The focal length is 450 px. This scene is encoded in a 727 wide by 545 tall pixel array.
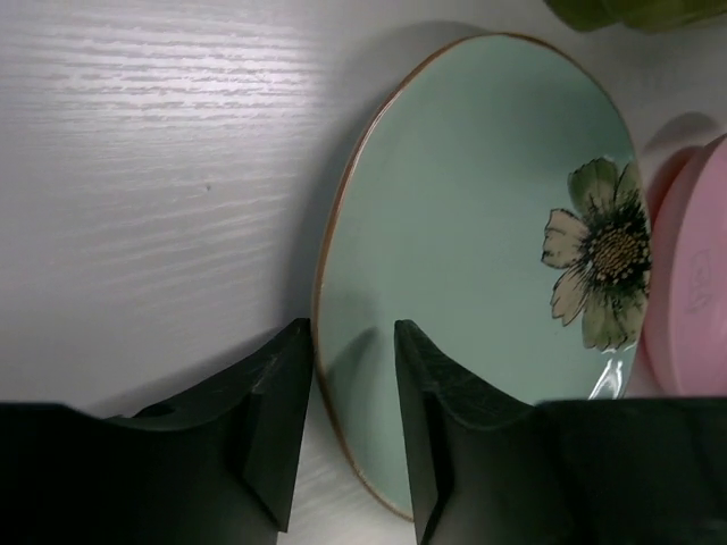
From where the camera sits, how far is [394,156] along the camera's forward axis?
0.501 ft

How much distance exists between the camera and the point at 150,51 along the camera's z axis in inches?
4.68

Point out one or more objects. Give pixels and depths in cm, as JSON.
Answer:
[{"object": "mint plate", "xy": [477, 250], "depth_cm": 18.5}, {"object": "pink plate", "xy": [687, 284], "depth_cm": 29.7}]

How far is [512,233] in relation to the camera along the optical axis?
194 millimetres

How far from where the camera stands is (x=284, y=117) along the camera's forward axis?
0.463 feet

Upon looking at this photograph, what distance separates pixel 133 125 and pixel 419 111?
0.297 feet

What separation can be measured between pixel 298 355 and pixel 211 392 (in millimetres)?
40

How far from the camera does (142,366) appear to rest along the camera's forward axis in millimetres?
125

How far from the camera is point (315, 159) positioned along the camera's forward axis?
14.8 cm

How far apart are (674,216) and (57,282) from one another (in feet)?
0.94

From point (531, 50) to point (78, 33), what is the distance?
153 millimetres

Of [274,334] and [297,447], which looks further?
[274,334]

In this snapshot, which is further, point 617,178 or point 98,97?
point 617,178

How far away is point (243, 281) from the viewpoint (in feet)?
0.46

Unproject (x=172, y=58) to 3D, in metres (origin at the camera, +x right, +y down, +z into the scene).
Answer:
(-0.054, -0.061, 0.122)

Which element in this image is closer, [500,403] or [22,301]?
[500,403]

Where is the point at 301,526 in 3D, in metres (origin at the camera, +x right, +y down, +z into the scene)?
(-0.023, 0.089, 0.158)

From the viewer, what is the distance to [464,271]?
0.18 meters
